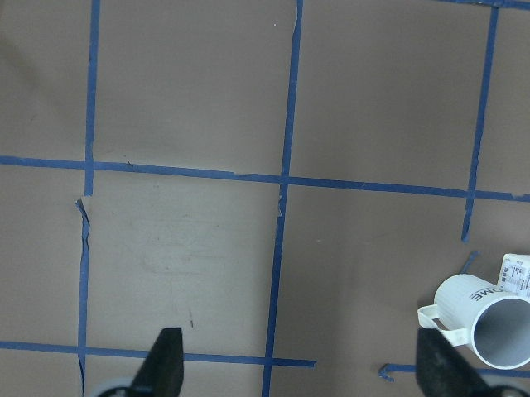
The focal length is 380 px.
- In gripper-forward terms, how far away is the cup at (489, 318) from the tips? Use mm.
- 308 mm
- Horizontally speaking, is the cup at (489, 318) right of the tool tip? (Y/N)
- Y
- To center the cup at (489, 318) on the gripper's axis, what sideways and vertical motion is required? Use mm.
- right: 262 mm, down: 127 mm
